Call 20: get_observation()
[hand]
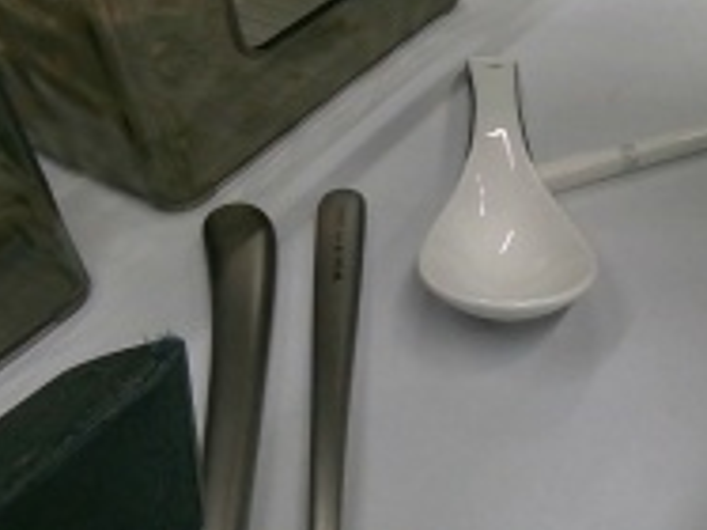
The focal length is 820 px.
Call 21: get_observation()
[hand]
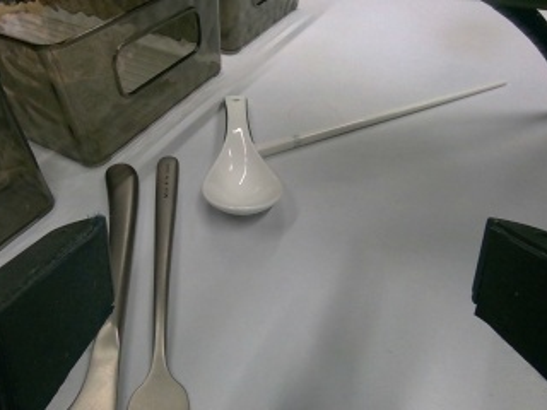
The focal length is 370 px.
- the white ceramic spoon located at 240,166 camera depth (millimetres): 223
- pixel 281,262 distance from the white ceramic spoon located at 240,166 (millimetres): 67
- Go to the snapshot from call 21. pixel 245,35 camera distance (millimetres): 338
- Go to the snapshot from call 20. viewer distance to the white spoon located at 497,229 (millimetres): 226
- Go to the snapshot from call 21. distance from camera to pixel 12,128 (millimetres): 164
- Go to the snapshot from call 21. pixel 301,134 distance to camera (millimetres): 257
